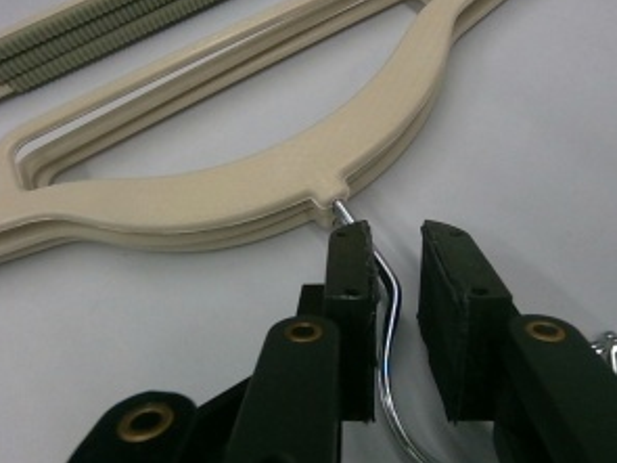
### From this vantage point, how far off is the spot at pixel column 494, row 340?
68 mm.

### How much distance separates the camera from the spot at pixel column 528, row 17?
147 mm.

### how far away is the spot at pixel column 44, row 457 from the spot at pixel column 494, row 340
104 mm.

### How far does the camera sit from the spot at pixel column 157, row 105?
160 mm.

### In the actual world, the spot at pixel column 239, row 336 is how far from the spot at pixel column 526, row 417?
70 mm.

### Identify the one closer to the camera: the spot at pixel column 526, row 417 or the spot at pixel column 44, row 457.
The spot at pixel column 526, row 417.

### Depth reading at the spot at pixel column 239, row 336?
113 mm.

